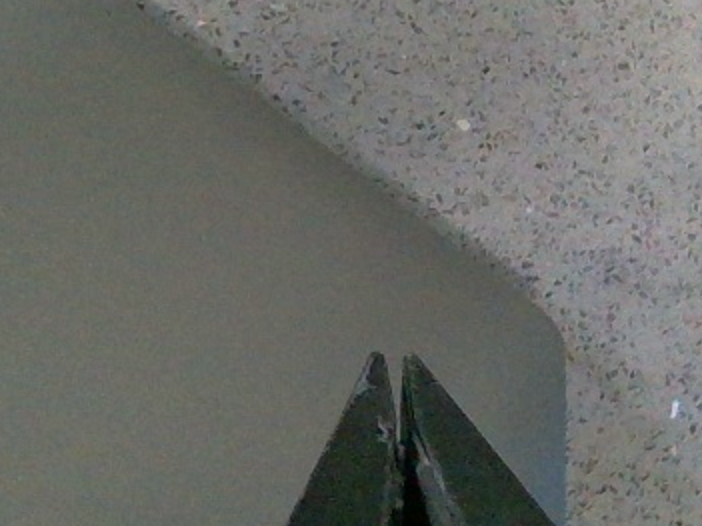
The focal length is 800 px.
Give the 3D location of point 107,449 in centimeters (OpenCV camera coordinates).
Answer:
(-5.9, 4.5, 19.2)

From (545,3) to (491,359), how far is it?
11.6 centimetres

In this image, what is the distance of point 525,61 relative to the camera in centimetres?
24.8

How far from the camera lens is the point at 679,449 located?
24.4cm

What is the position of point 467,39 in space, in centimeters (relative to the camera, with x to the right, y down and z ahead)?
(3.6, -6.9, 24.4)

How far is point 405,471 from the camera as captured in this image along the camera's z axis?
0.283 feet

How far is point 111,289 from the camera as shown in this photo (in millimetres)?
198

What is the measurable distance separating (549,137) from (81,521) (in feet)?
0.556

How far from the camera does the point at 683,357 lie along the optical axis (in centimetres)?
24.8

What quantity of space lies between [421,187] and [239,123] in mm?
57

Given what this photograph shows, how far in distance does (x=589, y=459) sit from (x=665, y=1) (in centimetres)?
15.0

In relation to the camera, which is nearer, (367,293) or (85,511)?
(85,511)

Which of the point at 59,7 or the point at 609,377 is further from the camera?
the point at 609,377

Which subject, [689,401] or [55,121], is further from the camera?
[689,401]

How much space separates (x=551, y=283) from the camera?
0.240 m

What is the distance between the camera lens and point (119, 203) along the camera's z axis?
202 millimetres

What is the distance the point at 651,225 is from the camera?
0.251 meters

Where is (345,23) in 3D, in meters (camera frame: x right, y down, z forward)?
(-0.002, -0.072, 0.235)

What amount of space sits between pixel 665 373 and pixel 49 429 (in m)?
0.175

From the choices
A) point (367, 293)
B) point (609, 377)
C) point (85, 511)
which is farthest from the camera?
point (609, 377)

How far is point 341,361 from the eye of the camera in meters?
0.211

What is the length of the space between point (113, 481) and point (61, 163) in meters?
0.080

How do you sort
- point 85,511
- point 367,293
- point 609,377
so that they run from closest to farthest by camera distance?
point 85,511
point 367,293
point 609,377
